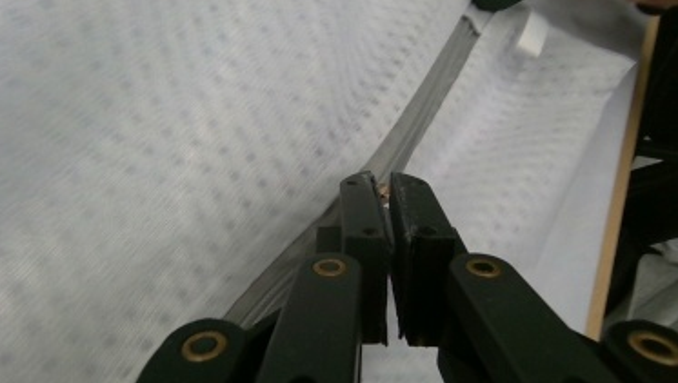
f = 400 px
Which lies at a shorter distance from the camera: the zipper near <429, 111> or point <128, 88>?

Point <128, 88>.

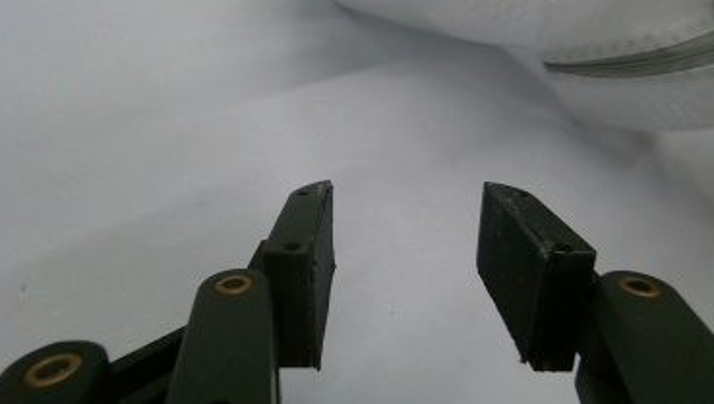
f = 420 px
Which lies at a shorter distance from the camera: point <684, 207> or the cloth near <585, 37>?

The cloth near <585, 37>.

